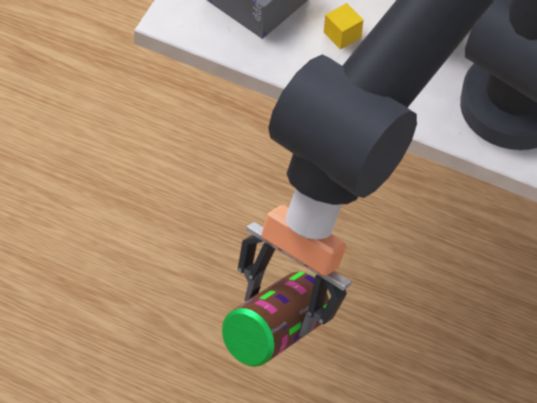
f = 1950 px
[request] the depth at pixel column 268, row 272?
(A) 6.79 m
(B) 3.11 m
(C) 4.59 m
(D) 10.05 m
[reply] B
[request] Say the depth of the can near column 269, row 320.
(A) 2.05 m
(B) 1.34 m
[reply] A
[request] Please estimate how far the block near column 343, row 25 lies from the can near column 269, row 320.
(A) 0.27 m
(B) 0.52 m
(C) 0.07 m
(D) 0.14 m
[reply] B
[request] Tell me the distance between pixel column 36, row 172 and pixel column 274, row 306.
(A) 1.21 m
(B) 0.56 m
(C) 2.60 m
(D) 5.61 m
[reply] A
